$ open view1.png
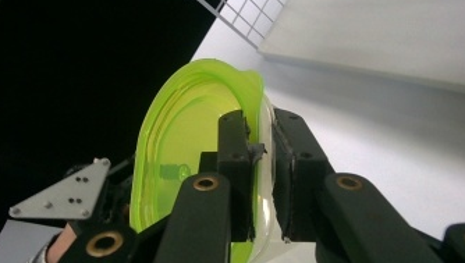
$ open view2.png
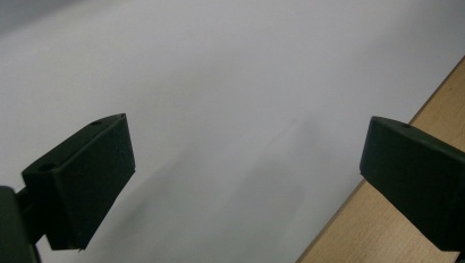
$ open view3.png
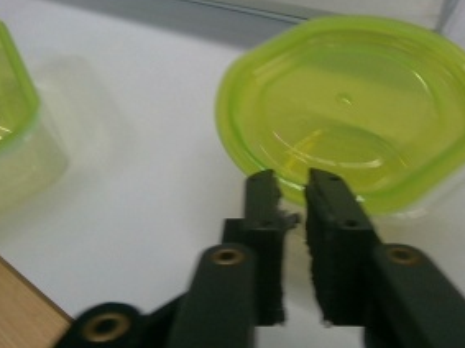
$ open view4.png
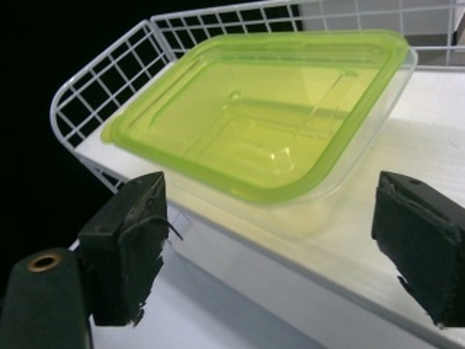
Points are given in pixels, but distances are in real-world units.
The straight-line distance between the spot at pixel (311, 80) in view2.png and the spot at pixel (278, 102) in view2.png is 1.1 in.
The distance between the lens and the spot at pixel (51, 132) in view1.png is 41.8 in.
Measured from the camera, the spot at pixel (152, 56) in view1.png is 44.2 in away.
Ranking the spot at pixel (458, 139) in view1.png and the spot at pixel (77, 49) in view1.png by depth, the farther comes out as the spot at pixel (77, 49) in view1.png.
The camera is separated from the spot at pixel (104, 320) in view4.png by 2.9 in.
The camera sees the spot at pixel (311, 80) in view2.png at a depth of 6.1 in.
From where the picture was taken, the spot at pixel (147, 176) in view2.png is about 4.7 in away.
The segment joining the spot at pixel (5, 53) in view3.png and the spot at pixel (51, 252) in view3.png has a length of 5.3 in.
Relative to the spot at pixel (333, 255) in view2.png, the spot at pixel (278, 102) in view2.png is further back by 1.2 in.
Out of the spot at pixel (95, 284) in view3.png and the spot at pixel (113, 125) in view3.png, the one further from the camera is the spot at pixel (113, 125) in view3.png.
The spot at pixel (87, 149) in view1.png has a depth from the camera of 44.8 in.
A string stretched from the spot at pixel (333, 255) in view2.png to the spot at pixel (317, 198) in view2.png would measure 1.0 in.
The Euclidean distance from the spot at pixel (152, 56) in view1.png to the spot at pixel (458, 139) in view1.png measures 42.1 in.
